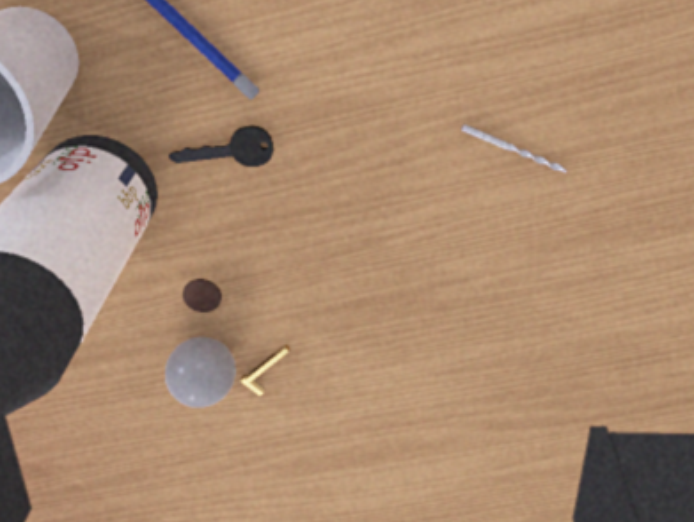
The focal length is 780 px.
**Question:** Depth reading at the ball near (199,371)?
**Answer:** 44.1cm

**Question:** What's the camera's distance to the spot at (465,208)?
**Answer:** 41.7cm

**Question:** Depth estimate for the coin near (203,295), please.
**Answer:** 45.4cm

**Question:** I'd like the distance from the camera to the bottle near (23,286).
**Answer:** 29.9cm

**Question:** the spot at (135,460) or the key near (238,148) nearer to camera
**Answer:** The key near (238,148)

